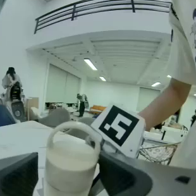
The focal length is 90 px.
- Check whether the distance from the camera to the point at [151, 53] is below 24 feet.
- yes
- Compute the depth of the point at [63, 53] in camera coordinates.
- 11.7 feet
- In this image, which is closer: the point at [95, 38] or the point at [127, 68]?
- the point at [95, 38]
- Say whether the point at [95, 92] is located less than 10 feet from the camera that shot this.
- no
- How far is the point at [71, 45] from me, looking through this camera?
- 9.3 feet
